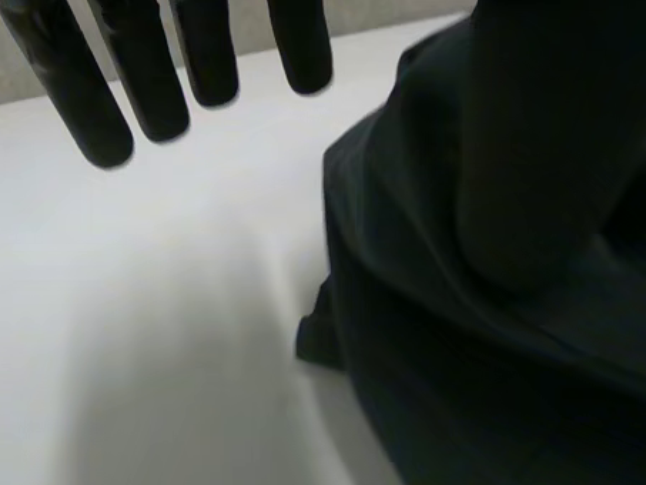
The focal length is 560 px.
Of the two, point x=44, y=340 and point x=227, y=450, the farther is point x=44, y=340.
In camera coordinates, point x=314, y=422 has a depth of 20.8 cm.
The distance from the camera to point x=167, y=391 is 22.8 cm.
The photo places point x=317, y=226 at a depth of 31.8 cm.
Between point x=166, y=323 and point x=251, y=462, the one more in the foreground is point x=251, y=462.
